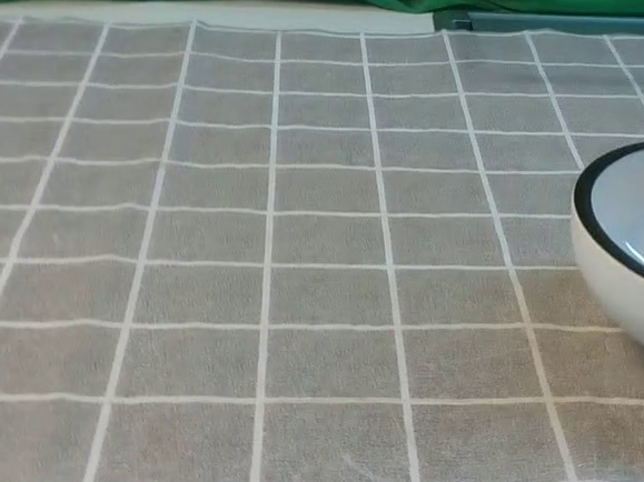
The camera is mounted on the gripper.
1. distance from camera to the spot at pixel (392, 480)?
roughly 30.4 centimeters
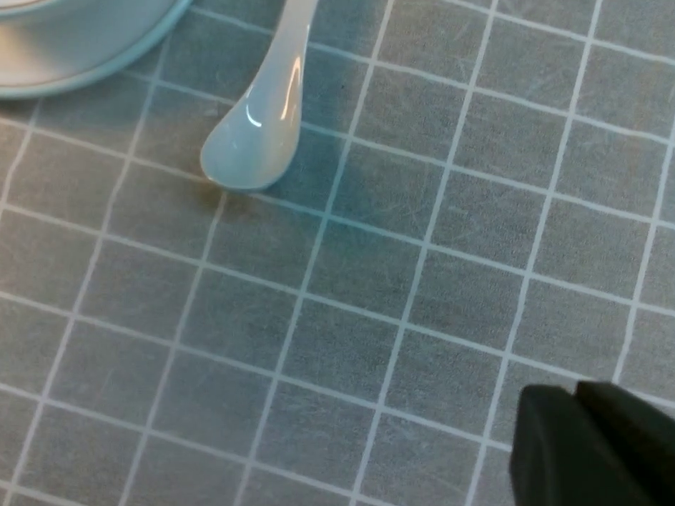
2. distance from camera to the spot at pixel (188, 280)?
roughly 30.2 centimeters
